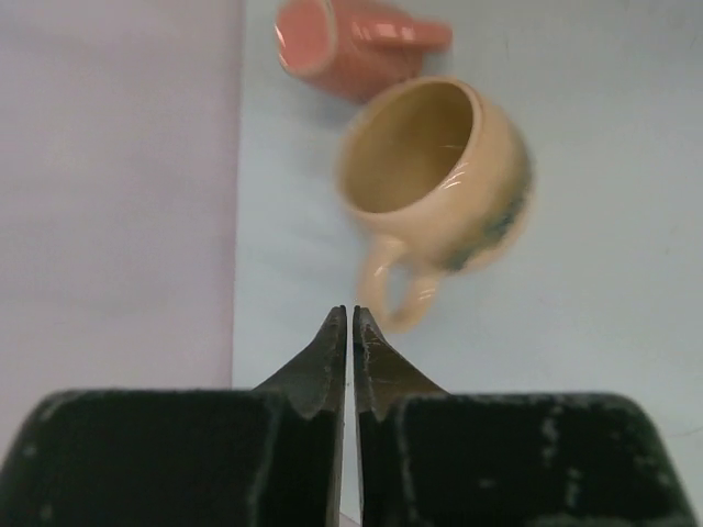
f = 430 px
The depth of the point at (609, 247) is 259 millimeters.
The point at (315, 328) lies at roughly 405 millimeters from the camera.
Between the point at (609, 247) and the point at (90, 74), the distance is 360 millimeters.
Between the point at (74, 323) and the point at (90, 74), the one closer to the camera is the point at (90, 74).
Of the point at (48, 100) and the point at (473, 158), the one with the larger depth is the point at (48, 100).
